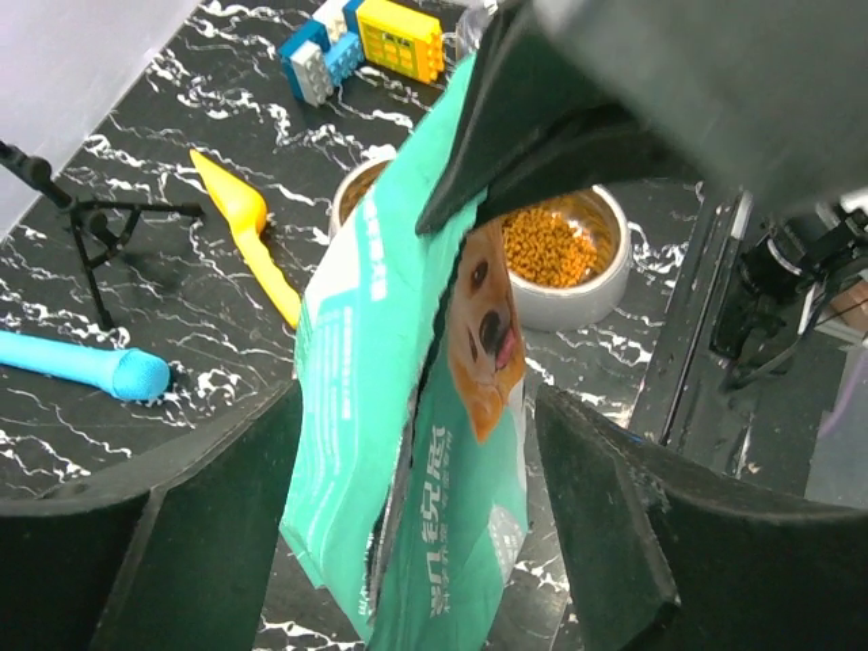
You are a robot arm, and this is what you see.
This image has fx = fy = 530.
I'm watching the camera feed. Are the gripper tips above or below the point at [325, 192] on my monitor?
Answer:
below
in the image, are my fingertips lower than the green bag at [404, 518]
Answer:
no
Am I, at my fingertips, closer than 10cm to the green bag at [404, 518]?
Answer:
yes
